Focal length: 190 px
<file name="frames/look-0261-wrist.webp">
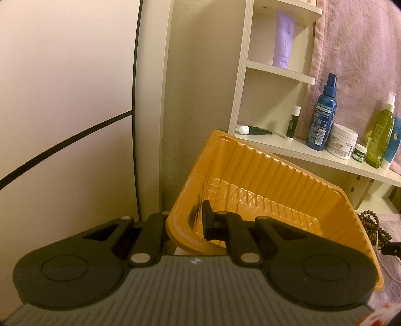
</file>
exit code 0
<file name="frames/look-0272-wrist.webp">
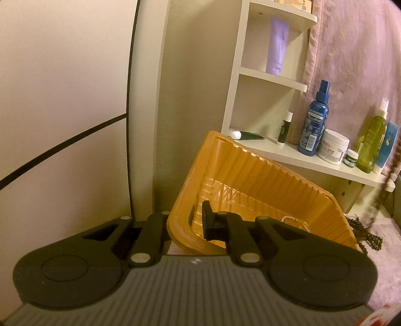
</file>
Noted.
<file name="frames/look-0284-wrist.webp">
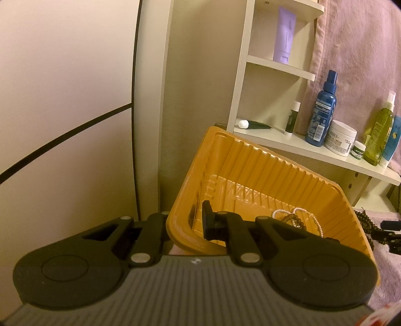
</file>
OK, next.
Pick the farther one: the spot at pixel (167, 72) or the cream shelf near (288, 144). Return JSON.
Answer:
{"estimate": "spot at pixel (167, 72)"}
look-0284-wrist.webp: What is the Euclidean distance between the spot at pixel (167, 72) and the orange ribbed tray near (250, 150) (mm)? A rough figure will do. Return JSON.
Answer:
{"estimate_mm": 251}
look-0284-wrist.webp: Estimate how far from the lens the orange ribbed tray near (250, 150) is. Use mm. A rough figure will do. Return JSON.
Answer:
{"estimate_mm": 267}
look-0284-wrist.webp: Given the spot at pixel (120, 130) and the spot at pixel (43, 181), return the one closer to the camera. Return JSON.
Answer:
{"estimate": "spot at pixel (43, 181)"}
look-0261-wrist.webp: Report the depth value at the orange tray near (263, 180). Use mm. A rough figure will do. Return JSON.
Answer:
{"estimate_mm": 277}
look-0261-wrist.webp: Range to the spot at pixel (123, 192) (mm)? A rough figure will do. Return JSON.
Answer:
{"estimate_mm": 414}
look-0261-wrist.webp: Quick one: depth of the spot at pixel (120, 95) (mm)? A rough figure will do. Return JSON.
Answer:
{"estimate_mm": 325}
